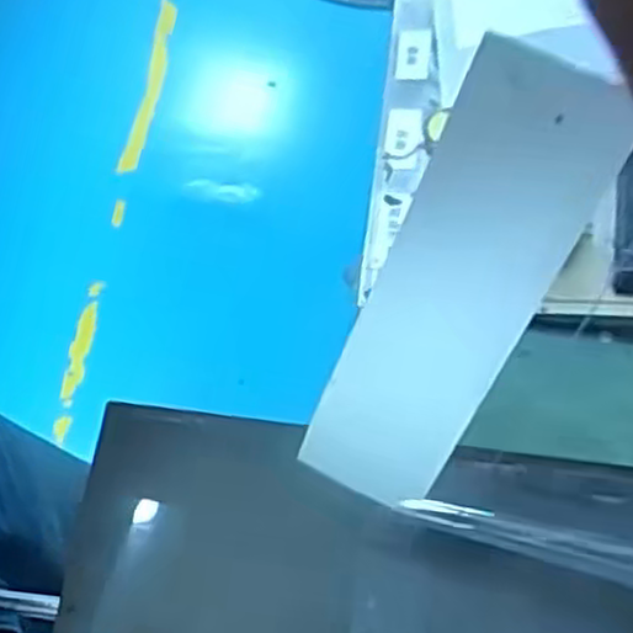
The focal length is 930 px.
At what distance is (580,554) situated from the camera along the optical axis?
0.994ft

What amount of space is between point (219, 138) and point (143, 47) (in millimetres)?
239

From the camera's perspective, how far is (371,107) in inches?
65.49

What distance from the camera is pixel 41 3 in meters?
1.768

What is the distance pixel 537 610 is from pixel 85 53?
5.346ft

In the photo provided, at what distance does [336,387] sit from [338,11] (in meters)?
1.566

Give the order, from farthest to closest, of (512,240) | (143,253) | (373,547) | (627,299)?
(143,253) → (627,299) → (373,547) → (512,240)

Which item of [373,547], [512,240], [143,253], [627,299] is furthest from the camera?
[143,253]

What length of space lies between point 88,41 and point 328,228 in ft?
1.916

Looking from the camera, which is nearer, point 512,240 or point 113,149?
point 512,240

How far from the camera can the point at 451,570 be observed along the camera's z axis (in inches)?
12.03

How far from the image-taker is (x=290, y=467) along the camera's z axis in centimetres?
32.1

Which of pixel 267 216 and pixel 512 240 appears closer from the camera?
pixel 512 240

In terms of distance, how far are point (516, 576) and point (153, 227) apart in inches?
53.95

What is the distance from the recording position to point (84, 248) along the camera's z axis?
160.3cm

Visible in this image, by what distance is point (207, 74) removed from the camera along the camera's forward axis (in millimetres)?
1703

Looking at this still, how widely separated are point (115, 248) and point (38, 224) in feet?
0.455

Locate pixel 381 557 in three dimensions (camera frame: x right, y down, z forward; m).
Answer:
(0.022, 0.081, 0.309)

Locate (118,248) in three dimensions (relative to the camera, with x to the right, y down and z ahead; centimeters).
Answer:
(-34.4, -11.9, 160.7)

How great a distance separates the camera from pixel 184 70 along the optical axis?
5.587 feet

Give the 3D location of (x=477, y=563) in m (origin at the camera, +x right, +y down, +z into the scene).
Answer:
(0.053, 0.082, 0.305)

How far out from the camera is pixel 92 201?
1.610 meters
